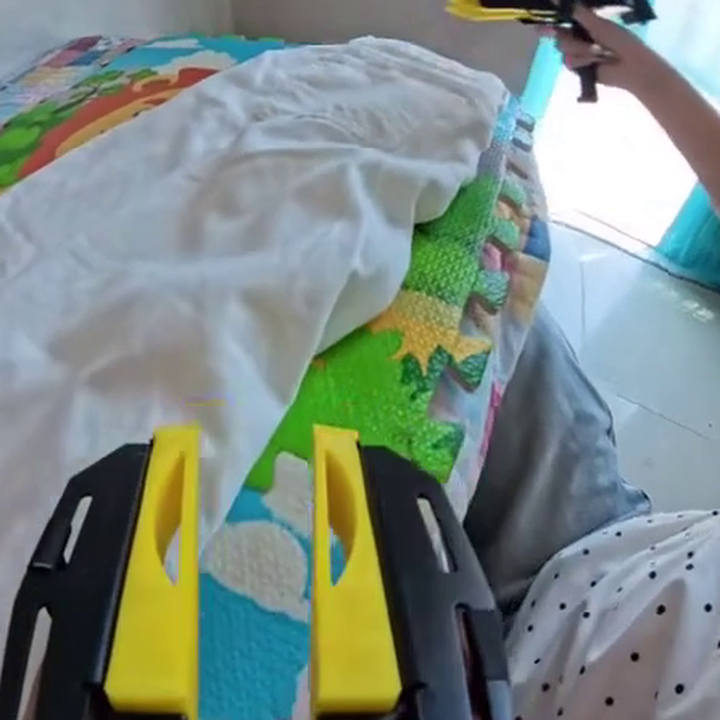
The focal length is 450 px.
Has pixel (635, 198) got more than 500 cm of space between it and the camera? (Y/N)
N.
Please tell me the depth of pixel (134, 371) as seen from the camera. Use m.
About 0.353 m.
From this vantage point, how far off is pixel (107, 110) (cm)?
About 76.5 cm.
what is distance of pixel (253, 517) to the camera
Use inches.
About 13.1 in.
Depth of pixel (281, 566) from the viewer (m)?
About 0.315 m.
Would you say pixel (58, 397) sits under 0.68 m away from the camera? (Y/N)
Y.
